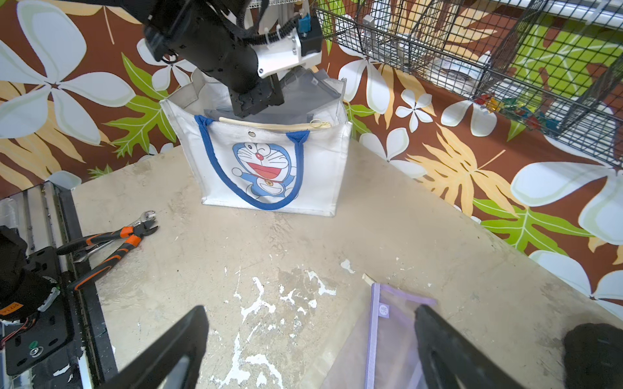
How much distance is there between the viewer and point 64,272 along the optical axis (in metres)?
0.404

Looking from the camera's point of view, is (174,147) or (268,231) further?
(174,147)

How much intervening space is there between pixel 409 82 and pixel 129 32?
2.122 feet

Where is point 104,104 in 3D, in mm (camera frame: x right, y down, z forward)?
(-494, -199, 523)

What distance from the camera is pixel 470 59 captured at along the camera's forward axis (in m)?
0.420

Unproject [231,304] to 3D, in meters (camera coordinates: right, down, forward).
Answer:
(-0.141, 0.185, 0.389)

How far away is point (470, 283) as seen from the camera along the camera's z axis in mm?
439

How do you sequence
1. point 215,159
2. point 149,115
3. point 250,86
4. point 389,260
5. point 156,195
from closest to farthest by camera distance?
1. point 250,86
2. point 215,159
3. point 389,260
4. point 156,195
5. point 149,115

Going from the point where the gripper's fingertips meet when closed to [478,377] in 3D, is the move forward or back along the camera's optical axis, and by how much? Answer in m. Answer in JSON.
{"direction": "back", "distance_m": 0.034}

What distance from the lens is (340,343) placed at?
36.3 cm

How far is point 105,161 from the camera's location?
591 millimetres

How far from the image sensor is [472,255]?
1.573 ft

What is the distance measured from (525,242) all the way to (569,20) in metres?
0.398

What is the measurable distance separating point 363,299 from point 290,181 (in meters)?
0.256

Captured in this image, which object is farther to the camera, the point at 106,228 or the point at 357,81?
the point at 357,81

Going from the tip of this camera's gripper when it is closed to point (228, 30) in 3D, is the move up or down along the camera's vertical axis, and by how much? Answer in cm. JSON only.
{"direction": "up", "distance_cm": 21.9}

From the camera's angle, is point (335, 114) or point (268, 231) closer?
point (335, 114)

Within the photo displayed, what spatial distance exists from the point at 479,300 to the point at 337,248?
0.283 meters

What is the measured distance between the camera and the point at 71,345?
13.34 inches

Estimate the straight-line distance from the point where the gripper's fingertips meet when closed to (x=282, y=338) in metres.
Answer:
0.322

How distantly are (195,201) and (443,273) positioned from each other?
22.47 inches

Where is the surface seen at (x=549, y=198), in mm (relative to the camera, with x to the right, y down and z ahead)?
(471, 9, 428)

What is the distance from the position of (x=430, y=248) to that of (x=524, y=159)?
242 mm

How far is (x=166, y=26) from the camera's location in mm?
205

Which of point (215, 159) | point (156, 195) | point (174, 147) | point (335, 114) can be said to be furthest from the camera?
point (174, 147)

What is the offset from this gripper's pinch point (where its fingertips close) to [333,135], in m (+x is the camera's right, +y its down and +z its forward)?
(0.037, -0.139, 0.261)

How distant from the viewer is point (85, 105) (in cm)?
50.2
